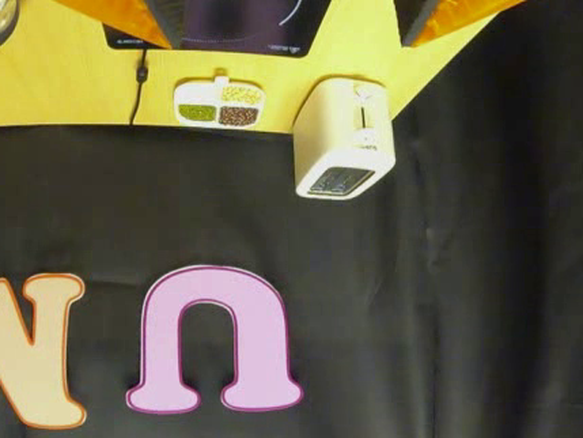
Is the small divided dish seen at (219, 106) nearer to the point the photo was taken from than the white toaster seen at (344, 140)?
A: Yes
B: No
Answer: B
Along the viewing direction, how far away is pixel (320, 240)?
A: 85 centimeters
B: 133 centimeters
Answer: A
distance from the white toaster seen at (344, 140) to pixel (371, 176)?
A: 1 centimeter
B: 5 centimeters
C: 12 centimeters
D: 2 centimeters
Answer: C
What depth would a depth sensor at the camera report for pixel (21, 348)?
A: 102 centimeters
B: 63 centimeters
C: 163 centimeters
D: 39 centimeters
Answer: B
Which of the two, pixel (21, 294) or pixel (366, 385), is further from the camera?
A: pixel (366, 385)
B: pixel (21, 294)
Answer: A
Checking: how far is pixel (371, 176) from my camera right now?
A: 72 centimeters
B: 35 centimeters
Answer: A
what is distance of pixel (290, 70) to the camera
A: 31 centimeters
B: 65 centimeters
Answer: B
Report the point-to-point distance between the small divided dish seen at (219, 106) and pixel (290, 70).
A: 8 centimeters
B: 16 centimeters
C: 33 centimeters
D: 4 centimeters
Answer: B
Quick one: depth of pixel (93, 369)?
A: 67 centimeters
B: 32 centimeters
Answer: A
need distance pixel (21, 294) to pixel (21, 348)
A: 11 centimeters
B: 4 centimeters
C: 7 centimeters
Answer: A
